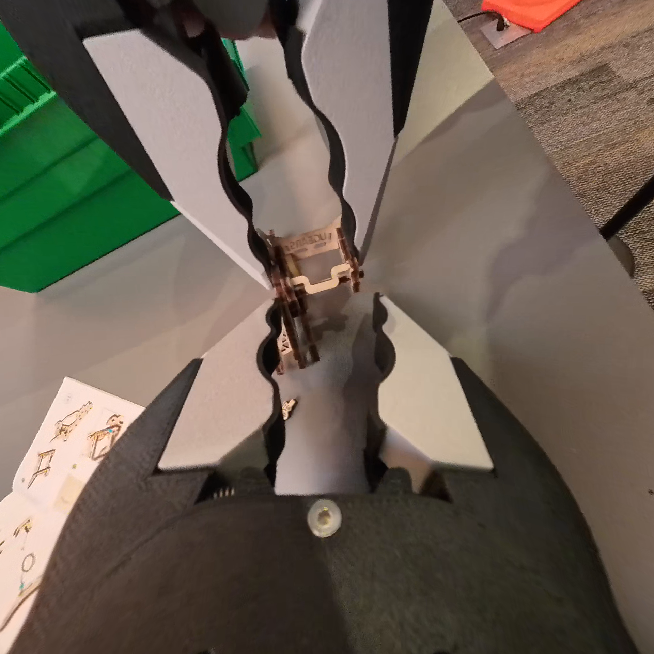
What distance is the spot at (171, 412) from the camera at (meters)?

0.073 m.

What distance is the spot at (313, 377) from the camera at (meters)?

0.164 m.

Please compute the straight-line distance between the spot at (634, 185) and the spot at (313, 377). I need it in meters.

1.130 m.

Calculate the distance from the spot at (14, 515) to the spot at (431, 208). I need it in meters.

0.355 m.

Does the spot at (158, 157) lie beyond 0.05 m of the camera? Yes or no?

Yes.

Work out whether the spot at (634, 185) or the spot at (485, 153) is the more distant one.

The spot at (634, 185).

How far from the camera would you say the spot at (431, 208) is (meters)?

0.173 m.

